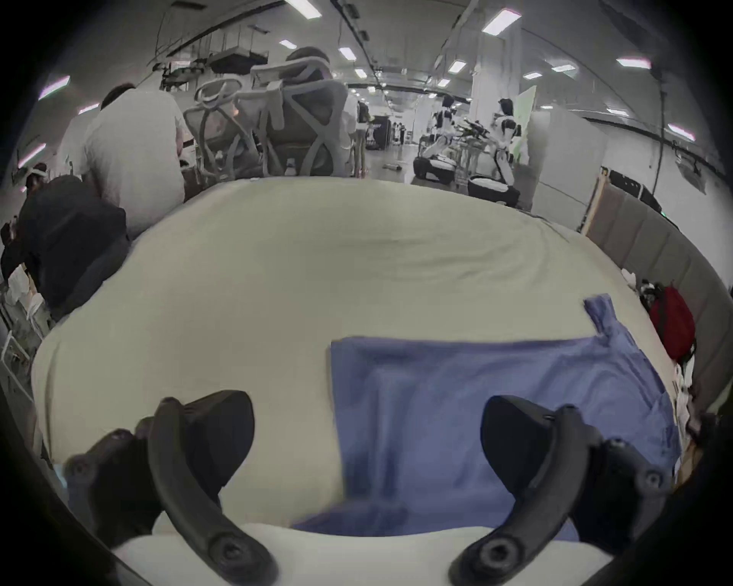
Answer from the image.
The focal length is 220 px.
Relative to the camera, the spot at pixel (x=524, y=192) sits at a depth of 241.2 centimetres.
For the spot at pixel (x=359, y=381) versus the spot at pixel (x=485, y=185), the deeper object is the spot at pixel (x=485, y=185).
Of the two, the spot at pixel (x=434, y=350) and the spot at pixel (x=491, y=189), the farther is the spot at pixel (x=491, y=189).
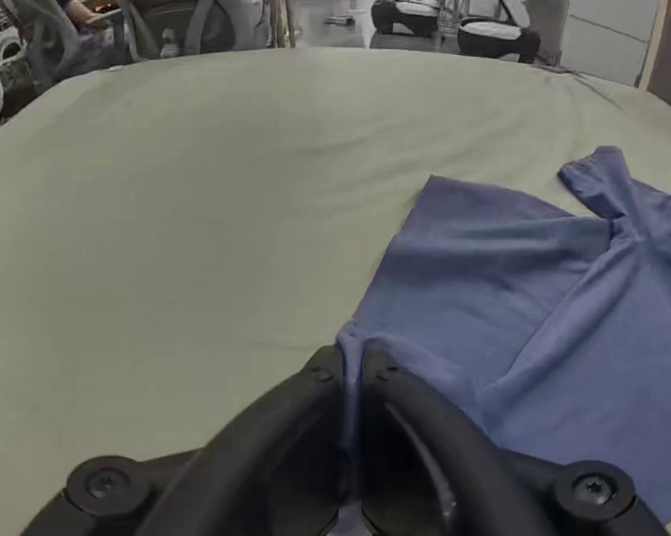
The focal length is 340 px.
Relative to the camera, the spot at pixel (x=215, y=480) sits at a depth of 5.7 centimetres.
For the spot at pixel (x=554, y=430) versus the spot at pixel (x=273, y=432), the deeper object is the spot at pixel (x=554, y=430).
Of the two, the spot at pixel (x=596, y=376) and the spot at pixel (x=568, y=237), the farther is the spot at pixel (x=568, y=237).
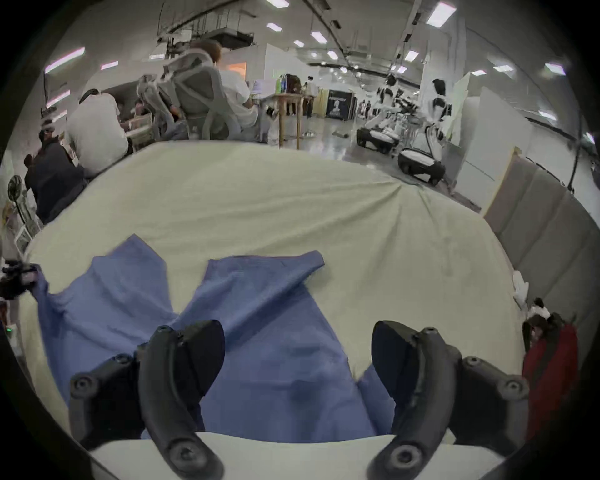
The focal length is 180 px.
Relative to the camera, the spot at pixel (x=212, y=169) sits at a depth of 46.1 centimetres.
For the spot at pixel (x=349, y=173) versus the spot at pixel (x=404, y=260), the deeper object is the spot at pixel (x=349, y=173).
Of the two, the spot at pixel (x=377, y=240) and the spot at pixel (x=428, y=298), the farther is the spot at pixel (x=377, y=240).
